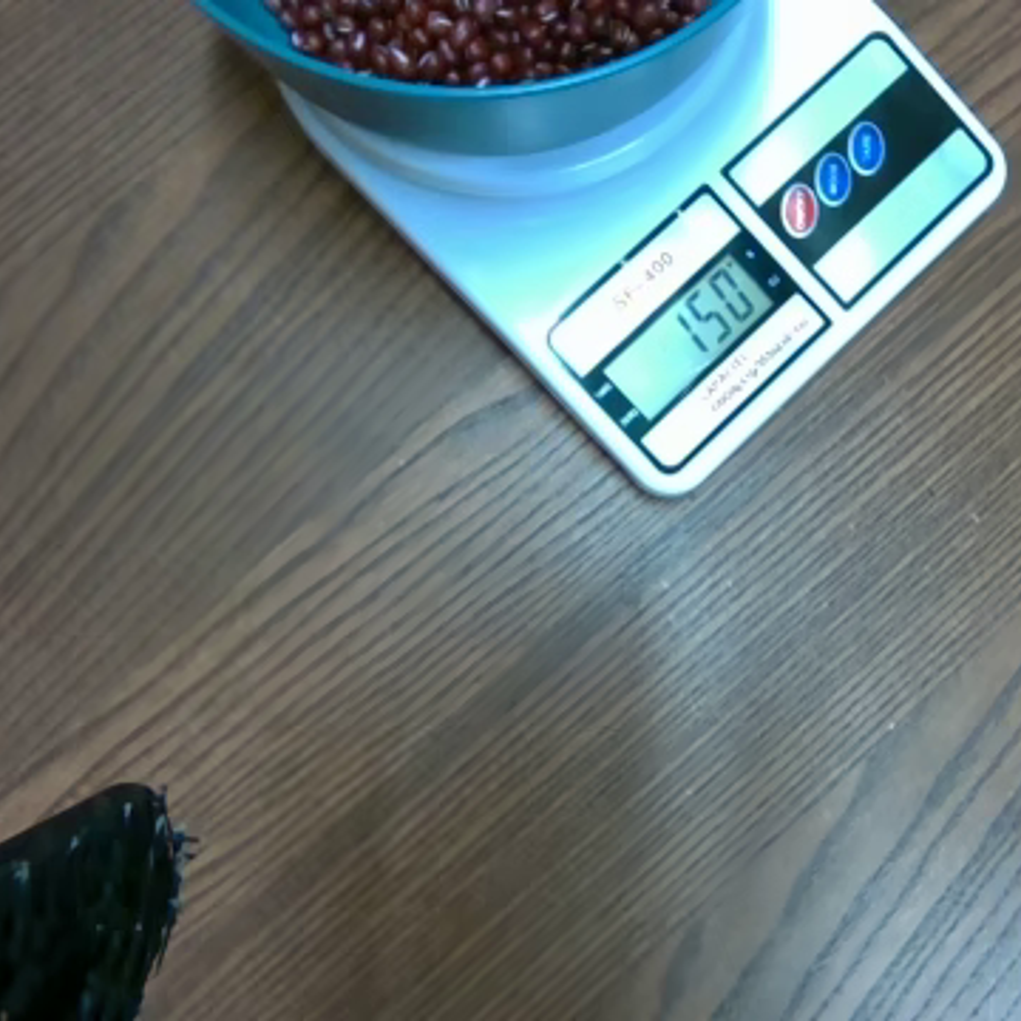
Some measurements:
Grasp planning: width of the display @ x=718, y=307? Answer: 2.1 cm.
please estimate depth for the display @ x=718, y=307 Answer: 26.9 cm.
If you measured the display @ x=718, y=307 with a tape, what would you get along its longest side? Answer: 5.1 cm.
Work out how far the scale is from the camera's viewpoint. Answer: 26.8 cm.
